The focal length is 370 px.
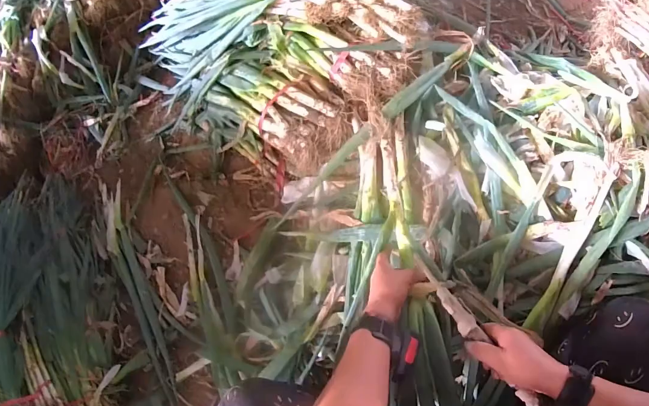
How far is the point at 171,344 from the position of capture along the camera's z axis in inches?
33.52

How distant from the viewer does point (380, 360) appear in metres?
0.406

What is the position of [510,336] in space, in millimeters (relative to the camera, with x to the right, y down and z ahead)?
(210, 154, 369)

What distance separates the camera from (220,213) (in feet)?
3.177

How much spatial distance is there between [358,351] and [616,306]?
13.66 inches

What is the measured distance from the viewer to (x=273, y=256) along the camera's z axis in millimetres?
860

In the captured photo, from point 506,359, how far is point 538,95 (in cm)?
58.9

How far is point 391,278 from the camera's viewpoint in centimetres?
51.5

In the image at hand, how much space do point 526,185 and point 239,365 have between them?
699 millimetres

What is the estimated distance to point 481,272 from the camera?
2.031 feet

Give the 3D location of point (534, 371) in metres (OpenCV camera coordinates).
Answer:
(0.223, 0.186, 0.330)

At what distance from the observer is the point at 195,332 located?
834mm

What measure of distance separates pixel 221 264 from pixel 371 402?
63.7cm

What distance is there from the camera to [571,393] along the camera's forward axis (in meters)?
0.284

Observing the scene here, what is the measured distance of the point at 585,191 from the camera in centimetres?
50.0

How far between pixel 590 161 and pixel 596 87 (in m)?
0.241

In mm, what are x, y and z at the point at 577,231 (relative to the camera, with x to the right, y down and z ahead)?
(393, 39, 485)

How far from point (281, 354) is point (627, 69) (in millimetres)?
997
